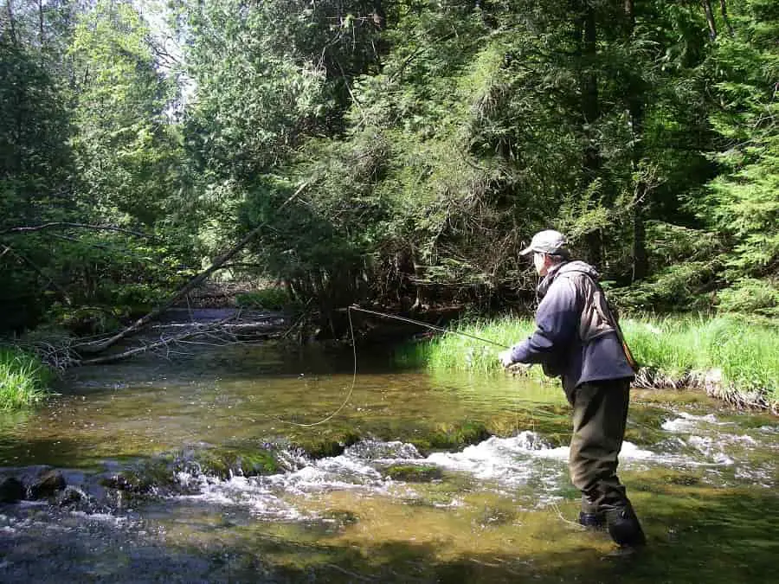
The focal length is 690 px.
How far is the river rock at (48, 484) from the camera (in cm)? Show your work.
Edges: (30, 493), (64, 476)
True size: about 32.1 cm
Apparent size = sqrt((64 - 30)^2 + (493 - 476)^2) = 38 px
Distance = focal length * true size / apparent size = 690 * 32.1 / 38 = 582.9 cm
